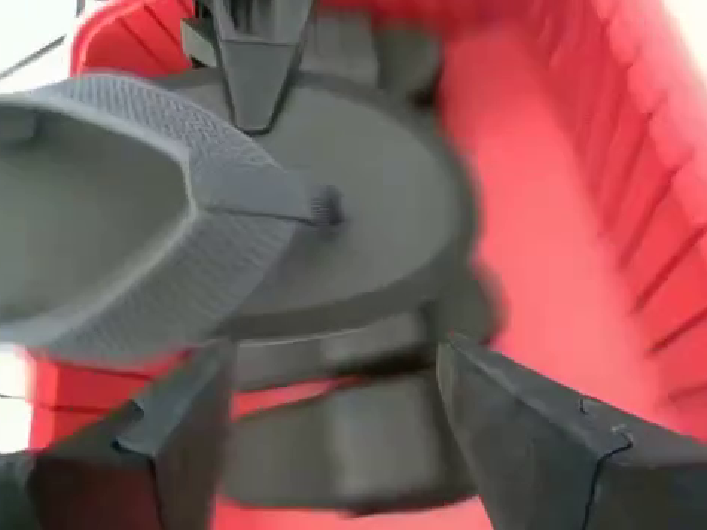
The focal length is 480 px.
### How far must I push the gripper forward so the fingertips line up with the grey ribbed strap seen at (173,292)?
0.021 m.

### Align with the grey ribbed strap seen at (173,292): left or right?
Left.

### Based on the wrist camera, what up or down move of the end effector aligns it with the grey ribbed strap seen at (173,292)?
0.006 m up.

